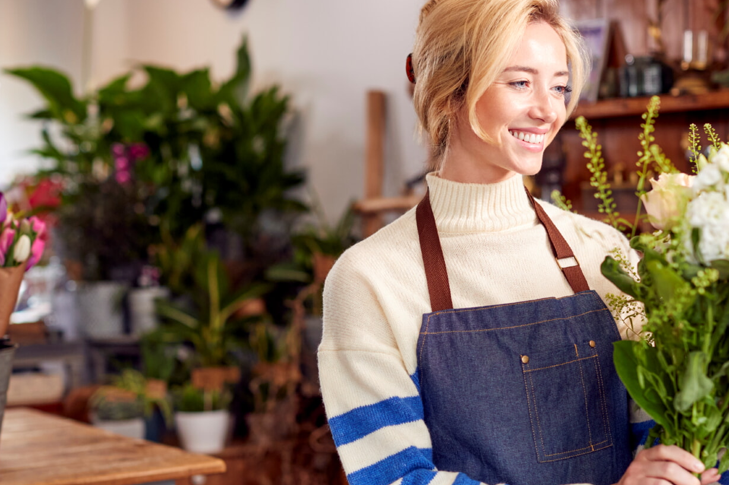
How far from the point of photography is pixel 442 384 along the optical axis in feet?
4.41

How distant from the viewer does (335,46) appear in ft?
14.4

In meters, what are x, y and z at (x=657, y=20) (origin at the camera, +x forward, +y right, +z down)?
(2.90, 0.86, -0.65)

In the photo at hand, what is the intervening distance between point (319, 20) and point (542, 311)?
3.33 metres

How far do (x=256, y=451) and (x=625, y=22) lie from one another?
1922 millimetres

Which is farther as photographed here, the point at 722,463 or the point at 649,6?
the point at 649,6

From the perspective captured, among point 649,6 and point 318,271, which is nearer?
point 649,6

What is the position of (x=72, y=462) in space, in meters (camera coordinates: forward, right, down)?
(1.99, -0.59, 0.45)

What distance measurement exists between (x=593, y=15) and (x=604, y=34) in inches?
5.2

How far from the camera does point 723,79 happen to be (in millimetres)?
2668

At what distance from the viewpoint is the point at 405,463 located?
126 cm

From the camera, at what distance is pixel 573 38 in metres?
1.42

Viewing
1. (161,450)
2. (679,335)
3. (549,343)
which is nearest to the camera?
(679,335)

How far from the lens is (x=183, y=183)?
15.3ft

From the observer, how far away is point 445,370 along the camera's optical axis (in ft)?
4.39

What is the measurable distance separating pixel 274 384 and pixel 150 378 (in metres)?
0.59

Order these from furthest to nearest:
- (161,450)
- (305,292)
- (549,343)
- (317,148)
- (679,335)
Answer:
(317,148), (305,292), (161,450), (549,343), (679,335)

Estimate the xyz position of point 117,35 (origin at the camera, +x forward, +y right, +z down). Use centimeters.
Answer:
(622, -153, -129)

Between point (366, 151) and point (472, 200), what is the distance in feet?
8.60

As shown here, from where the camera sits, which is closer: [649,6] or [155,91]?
[649,6]

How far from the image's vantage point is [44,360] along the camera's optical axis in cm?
402

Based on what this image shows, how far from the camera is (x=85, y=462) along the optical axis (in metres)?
1.99

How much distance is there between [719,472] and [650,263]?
302mm
